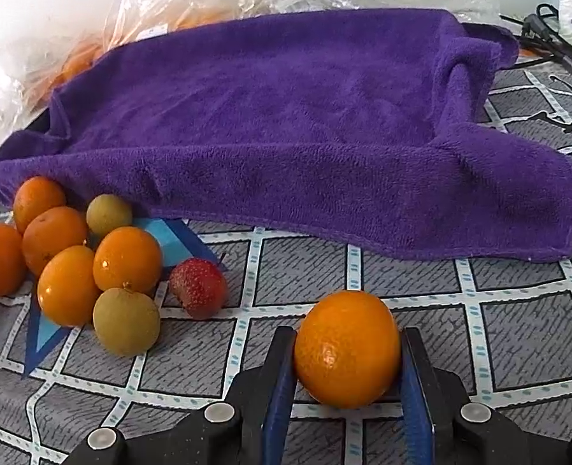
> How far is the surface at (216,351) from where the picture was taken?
139 millimeters
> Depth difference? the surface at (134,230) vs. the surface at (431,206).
25 millimeters
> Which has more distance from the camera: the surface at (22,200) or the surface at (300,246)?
the surface at (22,200)
